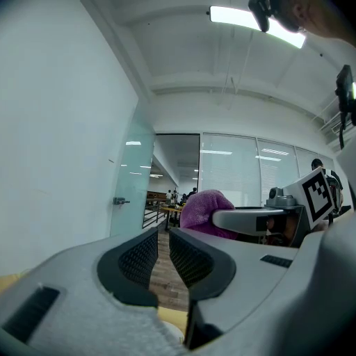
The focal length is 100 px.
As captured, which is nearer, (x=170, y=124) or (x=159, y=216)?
(x=170, y=124)

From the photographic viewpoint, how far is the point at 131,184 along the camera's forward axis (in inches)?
50.42

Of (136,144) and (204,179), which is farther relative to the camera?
(204,179)

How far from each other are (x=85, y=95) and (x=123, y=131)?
0.587 m

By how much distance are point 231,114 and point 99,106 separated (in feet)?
7.681

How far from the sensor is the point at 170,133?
195.9cm

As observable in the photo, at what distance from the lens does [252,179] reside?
1.678 m

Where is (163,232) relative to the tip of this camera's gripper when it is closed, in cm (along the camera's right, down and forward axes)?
(-39.4, 160.7, 284.1)

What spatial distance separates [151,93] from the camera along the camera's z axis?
6.539ft

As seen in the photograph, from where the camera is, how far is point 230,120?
6.273 ft

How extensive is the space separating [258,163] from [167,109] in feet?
6.999

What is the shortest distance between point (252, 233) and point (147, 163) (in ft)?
5.742

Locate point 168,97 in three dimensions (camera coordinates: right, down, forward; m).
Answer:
(-0.175, -1.914, 2.128)

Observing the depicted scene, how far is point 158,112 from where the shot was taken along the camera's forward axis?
81.21 inches

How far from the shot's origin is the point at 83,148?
1.968 ft

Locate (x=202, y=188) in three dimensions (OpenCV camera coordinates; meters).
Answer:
(0.395, 0.165, 1.719)

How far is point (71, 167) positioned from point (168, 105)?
7.464 feet

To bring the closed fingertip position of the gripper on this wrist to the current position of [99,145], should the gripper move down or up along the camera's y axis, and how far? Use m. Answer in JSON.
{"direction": "up", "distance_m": 0.350}

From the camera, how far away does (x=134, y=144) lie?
131.2 cm

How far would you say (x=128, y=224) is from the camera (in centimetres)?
124.9

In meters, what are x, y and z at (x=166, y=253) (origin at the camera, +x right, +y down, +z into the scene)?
(-0.188, 1.477, 1.792)

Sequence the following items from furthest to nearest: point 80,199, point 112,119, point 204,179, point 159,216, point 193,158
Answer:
point 159,216 > point 193,158 > point 204,179 > point 112,119 > point 80,199

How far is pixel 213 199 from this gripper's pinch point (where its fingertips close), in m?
0.079

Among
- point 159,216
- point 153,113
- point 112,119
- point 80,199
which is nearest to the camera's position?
point 80,199

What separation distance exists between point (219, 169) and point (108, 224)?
5.881 ft

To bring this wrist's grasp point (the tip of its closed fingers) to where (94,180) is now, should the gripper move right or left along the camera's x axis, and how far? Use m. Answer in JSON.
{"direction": "left", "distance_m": 0.711}

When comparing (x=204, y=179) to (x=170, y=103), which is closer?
(x=204, y=179)
